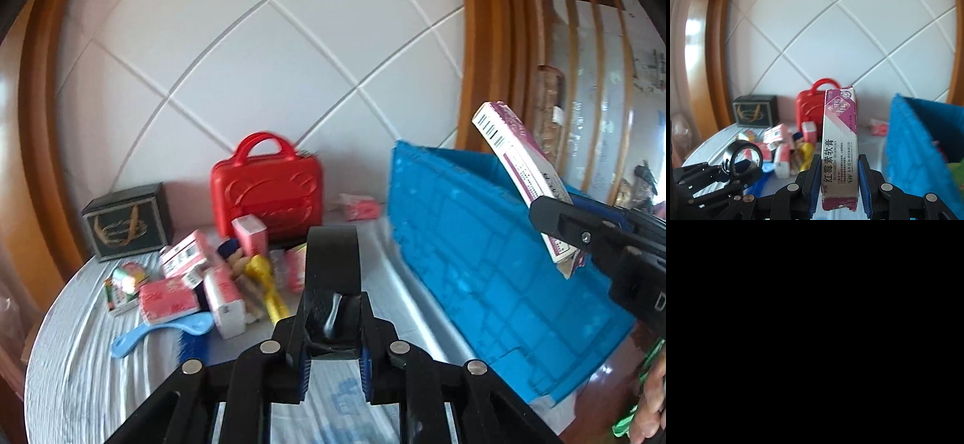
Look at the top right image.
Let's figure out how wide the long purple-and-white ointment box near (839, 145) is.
That'd be about 2.7 cm.

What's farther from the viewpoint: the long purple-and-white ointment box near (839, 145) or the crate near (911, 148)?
Farther: the crate

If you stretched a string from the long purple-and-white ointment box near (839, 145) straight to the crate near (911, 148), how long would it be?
About 22.9 cm, straight-line.

